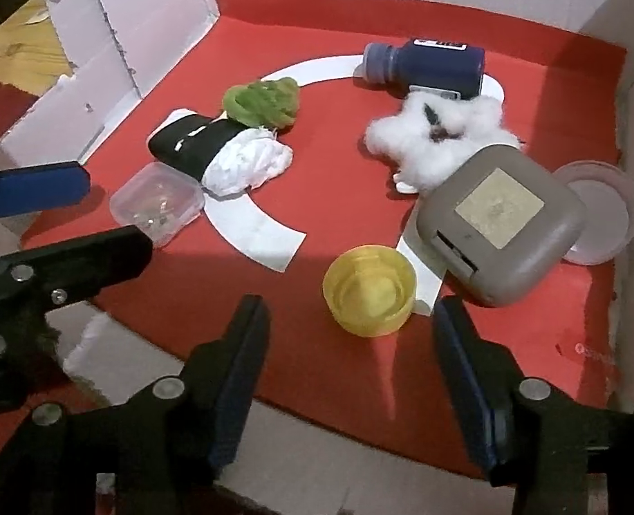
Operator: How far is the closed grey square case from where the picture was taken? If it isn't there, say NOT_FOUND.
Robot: 12.7 cm
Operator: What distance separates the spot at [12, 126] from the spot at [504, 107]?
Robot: 24.4 cm
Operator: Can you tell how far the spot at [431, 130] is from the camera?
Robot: 17.1 cm
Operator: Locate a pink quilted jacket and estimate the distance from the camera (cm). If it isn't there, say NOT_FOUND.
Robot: NOT_FOUND
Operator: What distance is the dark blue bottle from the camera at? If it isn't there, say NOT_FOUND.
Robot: 17.6 cm
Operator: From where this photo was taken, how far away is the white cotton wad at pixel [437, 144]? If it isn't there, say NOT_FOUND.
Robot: 15.8 cm
